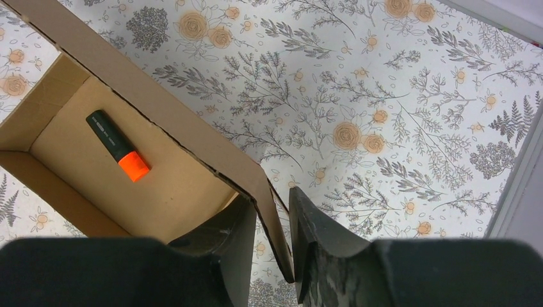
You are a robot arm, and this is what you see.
<question>What distance is the box near x=55, y=156 from the camera at (mm)? Roughly is fine.</question>
<answer>371 mm</answer>
<question>Need to know: does aligning with the box near x=55, y=156 require a leftward move of the jaws?</question>
<answer>yes</answer>
